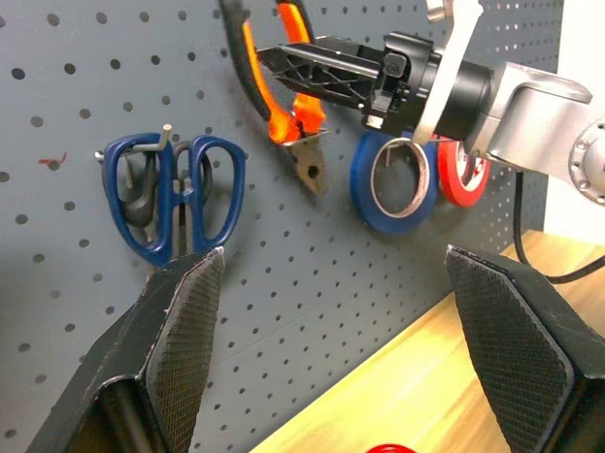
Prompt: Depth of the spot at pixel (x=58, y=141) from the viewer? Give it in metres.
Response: That's 0.216 metres.

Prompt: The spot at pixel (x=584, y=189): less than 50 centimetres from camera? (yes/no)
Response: Yes.

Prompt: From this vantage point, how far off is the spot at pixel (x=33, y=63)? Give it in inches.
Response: About 8.0 inches from the camera.

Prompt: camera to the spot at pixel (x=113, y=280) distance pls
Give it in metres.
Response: 0.249 metres.

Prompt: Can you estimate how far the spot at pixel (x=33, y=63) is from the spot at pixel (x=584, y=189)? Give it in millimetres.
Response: Somewhere around 311 millimetres.

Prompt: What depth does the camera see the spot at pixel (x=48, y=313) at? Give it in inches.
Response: 9.1 inches or so.

